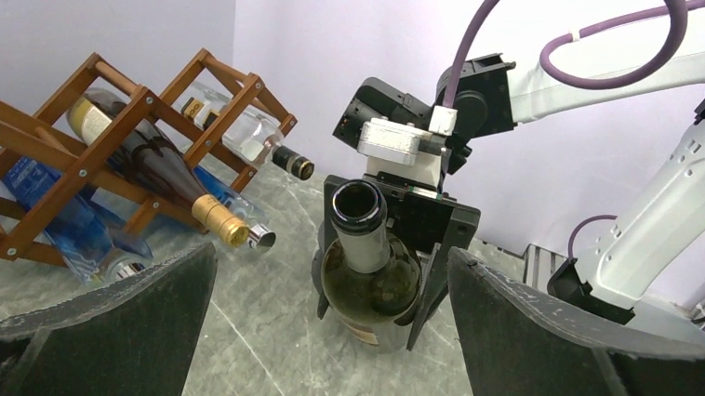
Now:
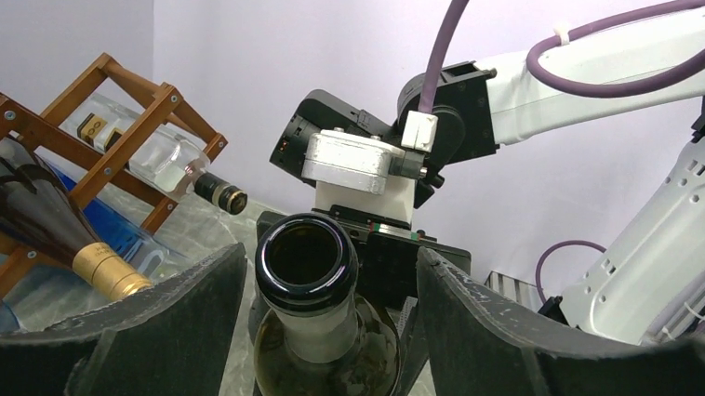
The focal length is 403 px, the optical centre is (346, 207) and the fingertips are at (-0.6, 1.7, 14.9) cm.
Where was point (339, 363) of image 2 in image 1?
[376, 274]
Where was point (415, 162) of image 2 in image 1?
[437, 143]
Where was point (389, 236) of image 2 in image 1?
[420, 196]
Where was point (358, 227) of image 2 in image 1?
[397, 188]
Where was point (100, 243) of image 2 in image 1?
[209, 194]
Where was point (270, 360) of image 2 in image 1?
[333, 276]
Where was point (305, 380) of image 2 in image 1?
[355, 285]
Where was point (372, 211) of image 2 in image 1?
[408, 177]
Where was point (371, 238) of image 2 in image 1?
[407, 197]
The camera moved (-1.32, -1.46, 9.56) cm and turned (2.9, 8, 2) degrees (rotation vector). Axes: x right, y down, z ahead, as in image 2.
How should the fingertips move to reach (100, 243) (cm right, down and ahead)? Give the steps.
Same point in image 1: (209, 194)
Lens distortion: small
Corrected for the turn = (209, 194) rotated by (-2.9, -8, -2) degrees = (143, 220)
Shift in x = 143 − 100 = 43 px
Pixels from centre = 143 − 346 = -203 px
Depth = (focal length × move right − pixels from centre × move ahead) ÷ shift = (403 × (-1.32) − (-203) × 9.56) ÷ 43 = (-531.96 − (-1940.68)) ÷ 43 = 1408.72 ÷ 43 = 32.8 cm
Right of the camera ≈ -20.2 cm
Down from the camera ≈ 2.9 cm
From the fingertips = (right, down, depth) − fingertips = (-20.2, 2.9, 32.8) − (-0.6, 1.7, 14.9) = (-19.6, 1.2, 17.9) cm
Is that point where the fingertips would close? no
